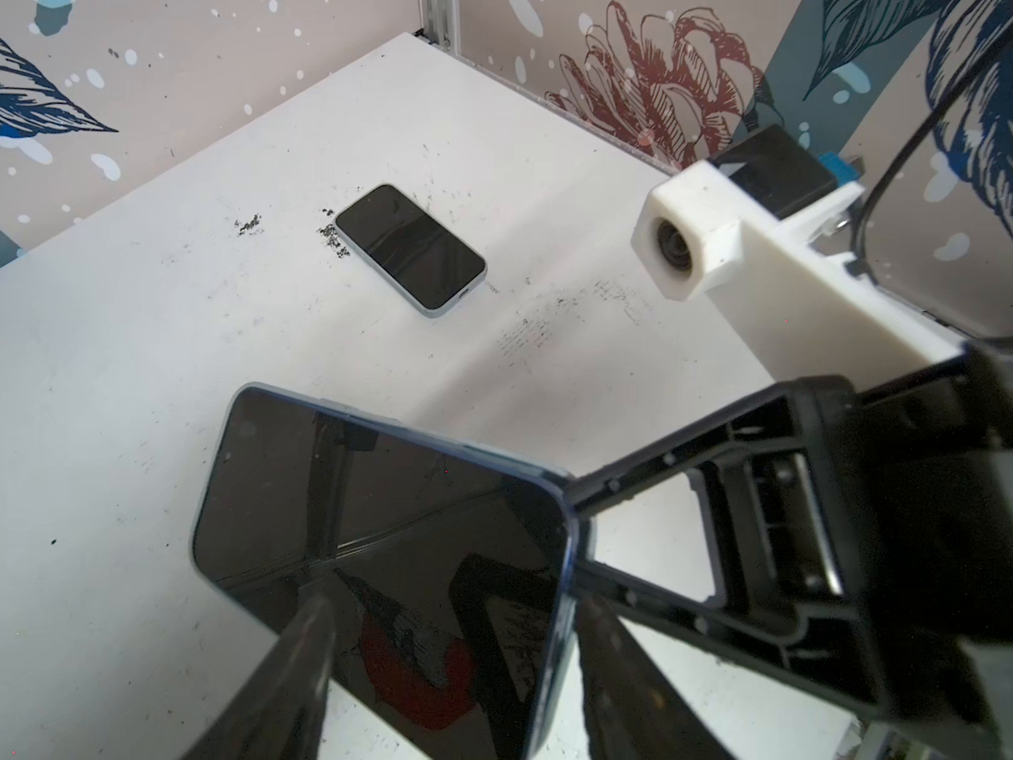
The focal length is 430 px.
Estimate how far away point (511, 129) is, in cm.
47.6
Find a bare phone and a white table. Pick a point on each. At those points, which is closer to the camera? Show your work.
Bare phone: at (410, 247), depth ≈ 39.2 cm
White table: at (43, 427), depth ≈ 34.0 cm
Depths: 34.0 < 39.2
Closer to the camera: white table
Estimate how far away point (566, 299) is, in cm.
37.0
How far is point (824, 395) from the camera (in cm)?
9.8
